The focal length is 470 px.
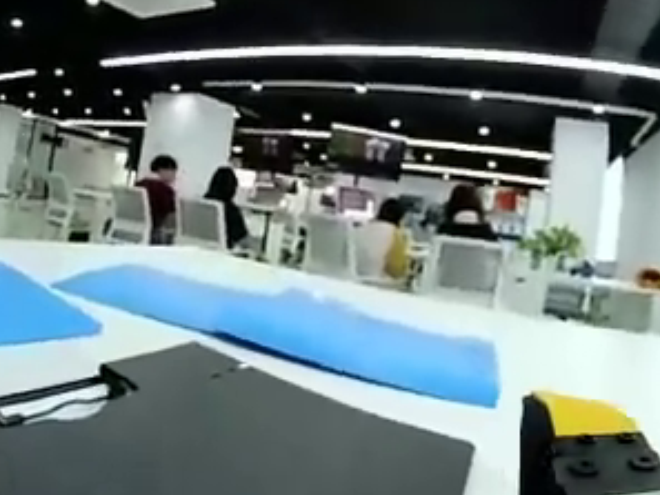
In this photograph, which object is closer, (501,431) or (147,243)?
(501,431)

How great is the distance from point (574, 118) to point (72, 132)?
6805 millimetres

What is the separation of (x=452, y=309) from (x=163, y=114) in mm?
5271

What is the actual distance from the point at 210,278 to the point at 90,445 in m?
0.70

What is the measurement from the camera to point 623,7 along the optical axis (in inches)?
120.82

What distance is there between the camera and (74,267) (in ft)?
2.32

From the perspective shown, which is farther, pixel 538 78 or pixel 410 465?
pixel 538 78

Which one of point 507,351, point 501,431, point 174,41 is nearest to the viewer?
point 501,431

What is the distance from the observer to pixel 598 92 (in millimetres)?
5030

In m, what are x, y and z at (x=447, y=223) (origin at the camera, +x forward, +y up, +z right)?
(3.028, 0.147, 0.779)

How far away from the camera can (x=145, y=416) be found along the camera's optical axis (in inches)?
9.82

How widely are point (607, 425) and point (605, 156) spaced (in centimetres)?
694.9

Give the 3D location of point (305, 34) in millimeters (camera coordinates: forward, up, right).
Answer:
(4657, 2271, -207)

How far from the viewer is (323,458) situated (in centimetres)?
26.1

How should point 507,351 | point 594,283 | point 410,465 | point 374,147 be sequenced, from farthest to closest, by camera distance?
point 374,147 → point 594,283 → point 507,351 → point 410,465

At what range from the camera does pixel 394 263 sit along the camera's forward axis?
3138 millimetres

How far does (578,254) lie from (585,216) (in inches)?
109.02

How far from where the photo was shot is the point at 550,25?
369.2 cm

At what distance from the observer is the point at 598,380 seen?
54.5 centimetres

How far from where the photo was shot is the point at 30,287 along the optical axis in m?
0.47

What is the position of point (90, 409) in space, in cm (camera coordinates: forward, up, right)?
(23.4, -9.8, -13.3)

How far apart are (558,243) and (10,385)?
390.8 centimetres

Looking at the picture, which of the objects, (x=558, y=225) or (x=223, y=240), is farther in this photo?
(x=558, y=225)
